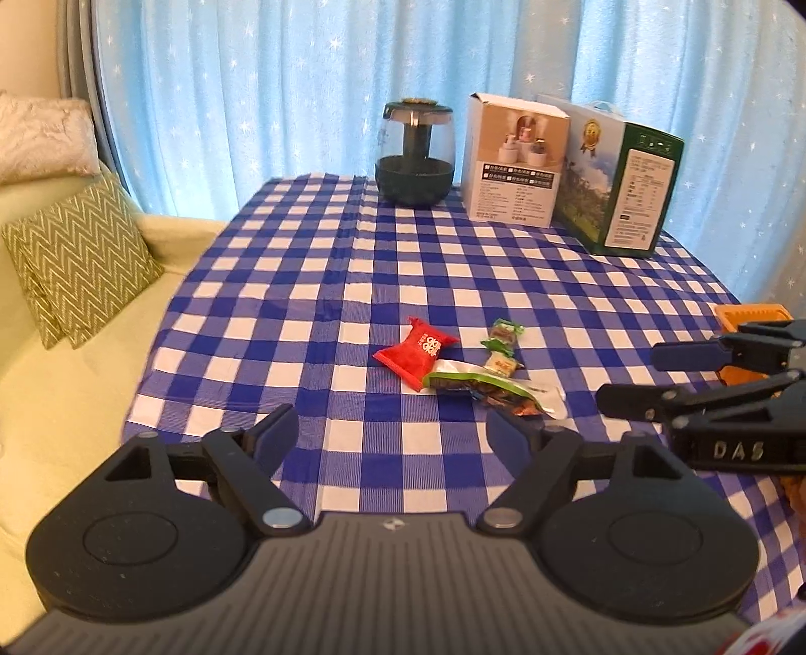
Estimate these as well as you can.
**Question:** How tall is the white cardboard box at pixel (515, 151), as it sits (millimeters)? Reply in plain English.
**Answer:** Its top is 177 millimeters up.

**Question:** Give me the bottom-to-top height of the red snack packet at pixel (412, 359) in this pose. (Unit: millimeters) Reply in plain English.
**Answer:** I'd say 24 millimeters.

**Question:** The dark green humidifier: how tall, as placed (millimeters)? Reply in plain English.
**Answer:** It's 152 millimeters tall.

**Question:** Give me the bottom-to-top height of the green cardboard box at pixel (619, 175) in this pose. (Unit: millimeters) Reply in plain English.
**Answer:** It stands 191 millimeters high.

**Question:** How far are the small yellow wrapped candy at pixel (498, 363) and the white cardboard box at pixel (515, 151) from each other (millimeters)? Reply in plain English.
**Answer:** Straight line: 336 millimeters.

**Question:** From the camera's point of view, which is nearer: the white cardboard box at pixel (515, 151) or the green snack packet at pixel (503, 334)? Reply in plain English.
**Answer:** The closer one is the green snack packet.

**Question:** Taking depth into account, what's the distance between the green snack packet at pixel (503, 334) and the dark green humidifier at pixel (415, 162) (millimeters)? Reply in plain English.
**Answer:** approx 340 millimeters

